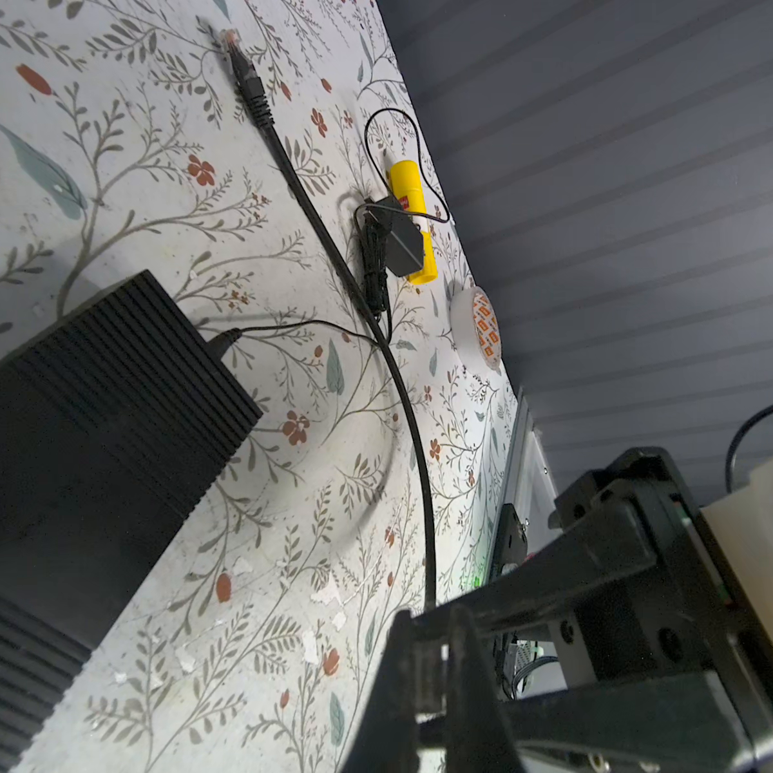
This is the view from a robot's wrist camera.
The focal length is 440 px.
With pixel rows counted downward from the top edge, which has the larger row number, the thin power lead @ (279, 326) or the loose plug @ (230, 40)? The thin power lead.
If something struck the loose plug @ (230, 40) on its left as seen in the photo, would the loose plug @ (230, 40) move toward the middle or the edge of the frame? The middle.
Mirror this picture across its horizontal midline: is the loose plug @ (230, 40) now left or right of centre? Left.
